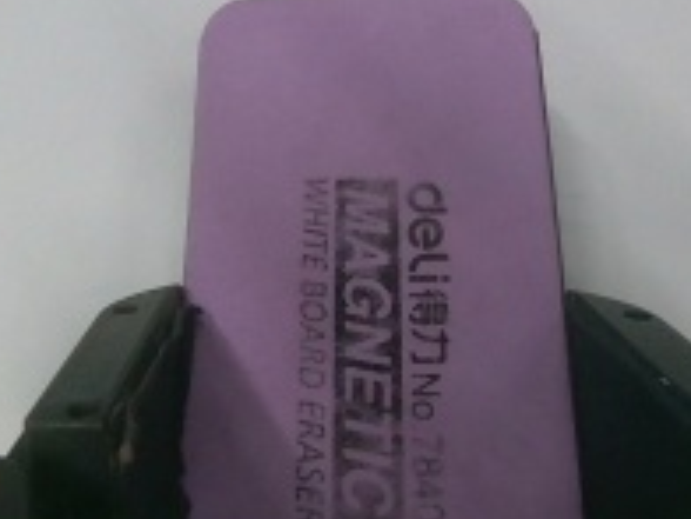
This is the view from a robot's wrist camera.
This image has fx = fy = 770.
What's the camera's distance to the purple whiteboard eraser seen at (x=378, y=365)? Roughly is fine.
The purple whiteboard eraser seen at (x=378, y=365) sits about 85 millimeters away.
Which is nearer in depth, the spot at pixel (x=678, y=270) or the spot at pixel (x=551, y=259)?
The closer one is the spot at pixel (x=551, y=259).
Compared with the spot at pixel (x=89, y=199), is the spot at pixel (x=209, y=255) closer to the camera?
Yes.
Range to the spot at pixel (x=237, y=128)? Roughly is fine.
Estimated at 96 millimeters.
